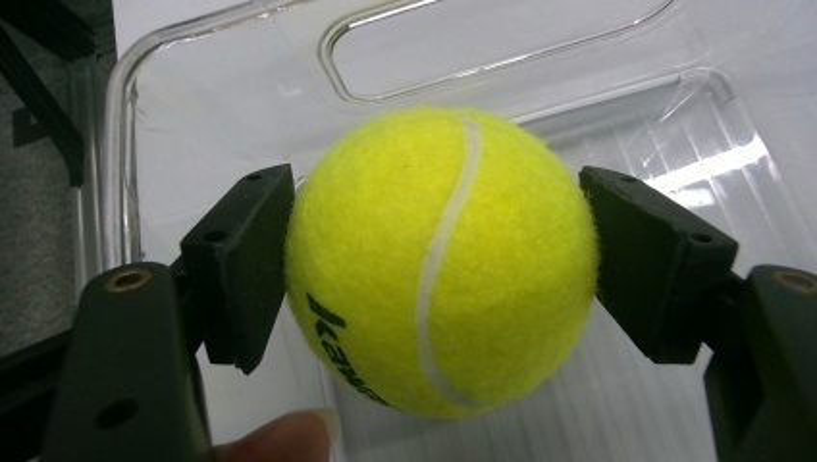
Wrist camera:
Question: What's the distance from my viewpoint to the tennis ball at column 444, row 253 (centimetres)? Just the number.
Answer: 7.1

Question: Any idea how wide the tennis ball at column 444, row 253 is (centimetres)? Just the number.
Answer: 6.5

